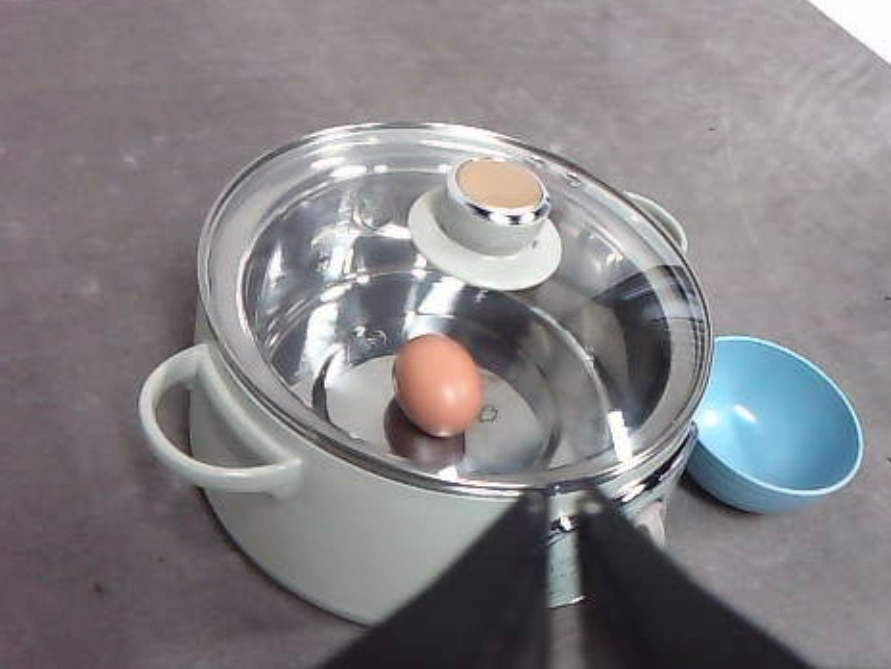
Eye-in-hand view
**Question:** Plotting raw top-origin pixel (x, y) centers on a standard y-up chart, which point sits nearer the chart's bottom, the egg near (436,377) or the lid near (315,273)?
**Answer:** The lid.

**Question:** If this photo were flipped left-to-right, on which side would the blue bowl near (782,445) appear, right or left?
**Answer:** Left.

**Question:** After mirroring the image top-to-bottom, which would appear higher, the lid or the egg near (436,377)?
**Answer:** The egg.

